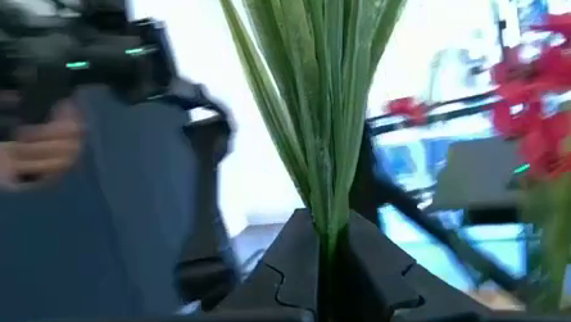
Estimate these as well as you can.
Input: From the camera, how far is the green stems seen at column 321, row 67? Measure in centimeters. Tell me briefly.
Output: Depth: 9.1 cm.
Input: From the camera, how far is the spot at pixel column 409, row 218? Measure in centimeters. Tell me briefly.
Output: Depth: 44.9 cm.
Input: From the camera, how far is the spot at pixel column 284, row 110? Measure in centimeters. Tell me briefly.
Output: Depth: 9.5 cm.
